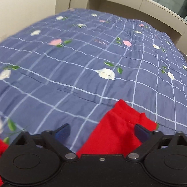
### how far away is the bedspread at (86, 64) from the spot at (59, 22)
A. 120.4 cm
B. 22.3 cm
C. 39.1 cm
D. 68.6 cm
C. 39.1 cm

### So is the spot at (29, 52) further from the camera than 50 cm, would you say?
A. Yes
B. No
B. No

### From the viewpoint of this shot, is the spot at (59, 22) under 20 cm away?
A. Yes
B. No
B. No

